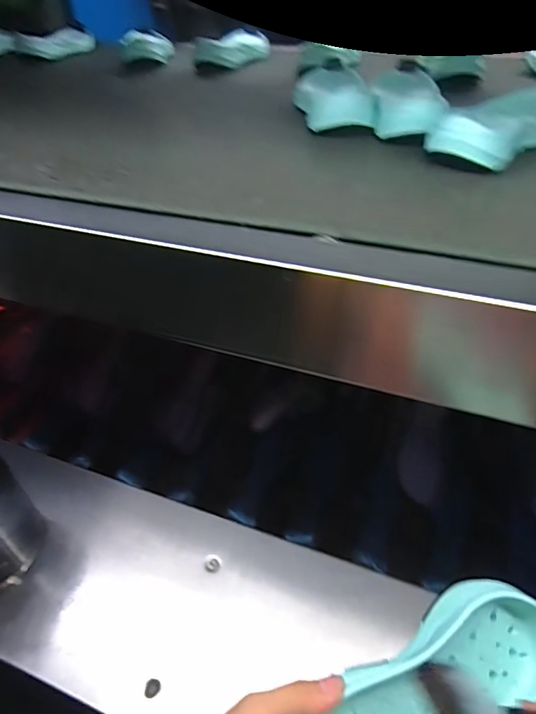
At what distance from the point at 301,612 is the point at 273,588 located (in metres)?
0.04

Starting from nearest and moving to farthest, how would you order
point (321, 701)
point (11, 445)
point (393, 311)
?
point (321, 701) → point (393, 311) → point (11, 445)

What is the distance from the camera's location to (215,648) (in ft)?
1.71

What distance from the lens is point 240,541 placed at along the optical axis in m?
0.61

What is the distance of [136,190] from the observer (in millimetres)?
421

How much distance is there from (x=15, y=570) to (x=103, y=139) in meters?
0.53

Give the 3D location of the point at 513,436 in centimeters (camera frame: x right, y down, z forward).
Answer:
(36.5, 11.9, 69.1)

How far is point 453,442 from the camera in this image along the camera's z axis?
69.7 centimetres

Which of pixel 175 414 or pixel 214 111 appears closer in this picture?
pixel 214 111

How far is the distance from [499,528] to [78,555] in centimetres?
58.5

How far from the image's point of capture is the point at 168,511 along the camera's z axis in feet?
2.15

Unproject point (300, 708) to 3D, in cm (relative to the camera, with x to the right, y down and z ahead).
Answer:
(1.8, 19.2, 25.3)

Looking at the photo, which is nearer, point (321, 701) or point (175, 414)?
point (321, 701)

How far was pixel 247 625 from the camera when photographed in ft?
1.75

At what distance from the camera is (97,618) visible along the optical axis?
541mm

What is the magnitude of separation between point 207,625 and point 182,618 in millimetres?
31

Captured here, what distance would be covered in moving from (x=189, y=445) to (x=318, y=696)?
1.815 ft

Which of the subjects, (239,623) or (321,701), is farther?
(239,623)

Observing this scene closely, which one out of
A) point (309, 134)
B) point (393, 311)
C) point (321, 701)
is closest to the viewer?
point (321, 701)

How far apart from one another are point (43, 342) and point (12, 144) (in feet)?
1.66

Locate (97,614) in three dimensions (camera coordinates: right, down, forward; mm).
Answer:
(-201, 302, 544)

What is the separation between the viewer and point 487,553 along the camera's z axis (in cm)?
66.0

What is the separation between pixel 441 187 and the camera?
405mm
